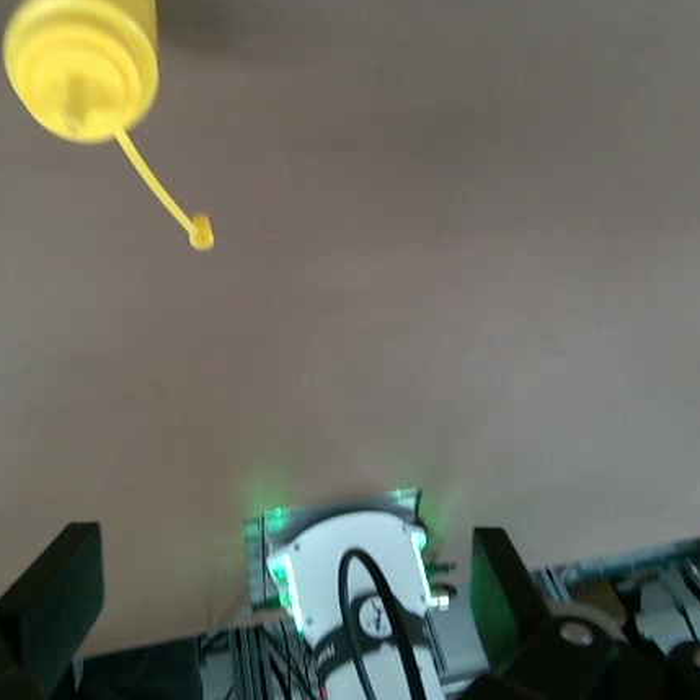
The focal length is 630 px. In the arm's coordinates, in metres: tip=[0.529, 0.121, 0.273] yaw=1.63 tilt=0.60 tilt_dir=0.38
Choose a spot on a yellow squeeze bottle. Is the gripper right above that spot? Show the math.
Yellow squeeze bottle: at (82, 30)
Going straight down, the gripper lands at: (212, 122)
Error right in the image ≈ -0.040 m
Error up in the image ≈ 0.095 m
Image right, in the arm's axes = (cos(yaw), sin(yaw)) = (cos(1.63), sin(1.63)) = (-0.059, 0.998)
Image up, in the arm's axes = (-sin(yaw), cos(yaw)) = (-0.998, -0.059)
Move = error right · image right + error up · image up = -0.040 · (-0.059, 0.998) + 0.095 · (-0.998, -0.059) = (-0.092, -0.046) m
Goal = tip + move = (0.529, 0.121) + (-0.092, -0.046) = (0.437, 0.075) m
Distance to move = √((-0.092)² + (-0.046)²) = 0.103 m
Lined up (within 0.02 m)? 0.103 ≥ 0.02, so no
